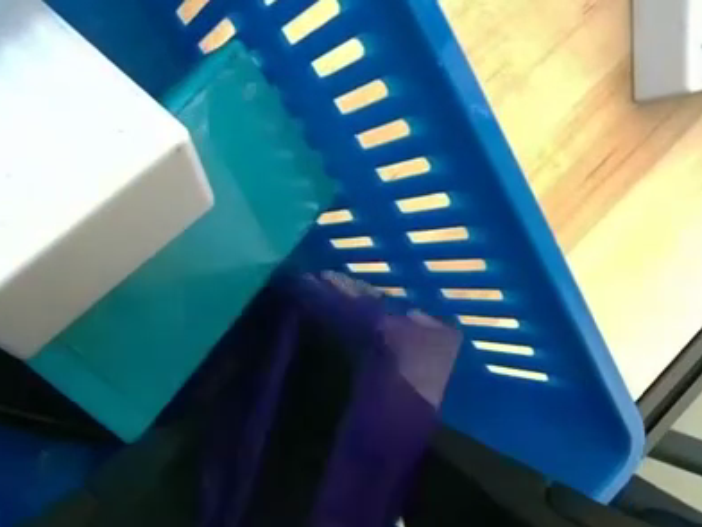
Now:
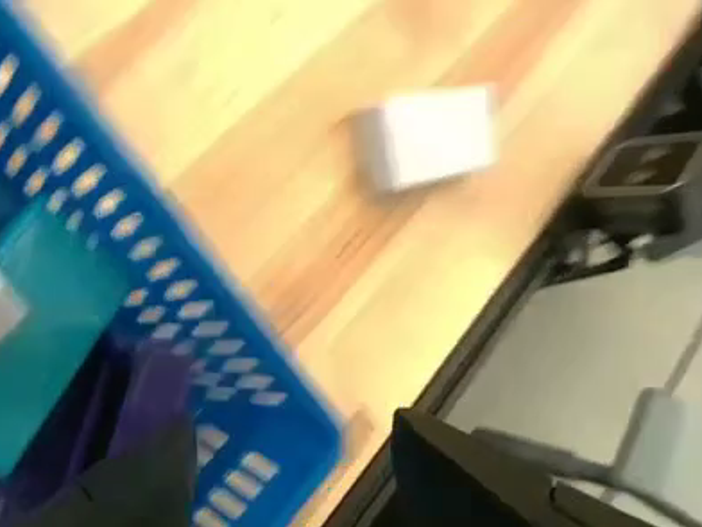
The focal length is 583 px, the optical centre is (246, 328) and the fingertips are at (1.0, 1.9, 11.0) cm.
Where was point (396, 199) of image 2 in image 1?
[669, 109]
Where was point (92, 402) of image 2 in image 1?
[277, 359]
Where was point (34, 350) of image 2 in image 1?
[198, 272]
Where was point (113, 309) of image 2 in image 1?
[302, 228]
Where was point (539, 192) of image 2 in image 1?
out of view
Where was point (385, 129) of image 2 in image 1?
[682, 7]
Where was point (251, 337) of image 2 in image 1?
[532, 291]
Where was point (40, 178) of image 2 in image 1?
[229, 26]
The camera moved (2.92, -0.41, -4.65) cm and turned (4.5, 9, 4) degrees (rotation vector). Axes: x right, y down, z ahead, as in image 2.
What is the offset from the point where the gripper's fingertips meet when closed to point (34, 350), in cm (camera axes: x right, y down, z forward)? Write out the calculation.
Match in image 1: (198, 272)
Lens distortion: small
Corrected for the turn = (198, 272) rotated by (-4.5, -9, -4) degrees = (102, 324)
Shift in x = 102 - 34 = 68 px
Pixels from centre = 102 - 246 = -144 px
Depth = (focal length × move right - pixels from centre × move ahead) / shift = (583 × 2.92 - (-144) × (-4.65)) / 68 = (1702.36 - 669.6) / 68 = 1032.76 / 68 = 15.2 cm
Right of the camera = (x - centre x) × depth / focal length = (34 - 246) × 15.2 / 583 = -5.5 cm
Down from the camera = (y - centre y) × depth / focal length = (350 - 328) × 15.2 / 583 = 0.6 cm
Offset = (right, down, depth) - fingertips = (-5.5, 0.6, 15.2) - (1.0, 1.9, 11.0) = (-6.5, -1.3, 4.2) cm
Would closing now pinch that exact spot? no
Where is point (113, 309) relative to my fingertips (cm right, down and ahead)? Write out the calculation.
Match in image 1: (302, 228)
Lens distortion: small
Corrected for the turn = (302, 228) rotated by (-4.5, -9, -4) degrees = (205, 274)
Shift in x = 205 - 113 = 92 px
Pixels from centre = 205 - 246 = -41 px
Depth = (focal length × move right - pixels from centre × move ahead) / shift = (583 × 2.92 - (-41) × (-4.65)) / 92 = (1702.36 - 190.65) / 92 = 1511.71 / 92 = 16.4 cm
Right of the camera = (x - centre x) × depth / focal length = (113 - 246) × 16.4 / 583 = -3.7 cm
Down from the camera = (y - centre y) × depth / focal length = (309 - 328) × 16.4 / 583 = -0.5 cm
Offset = (right, down, depth) - fingertips = (-3.7, -0.5, 16.4) - (1.0, 1.9, 11.0) = (-4.7, -2.4, 5.4) cm
Would closing now pinch that exact spot? no
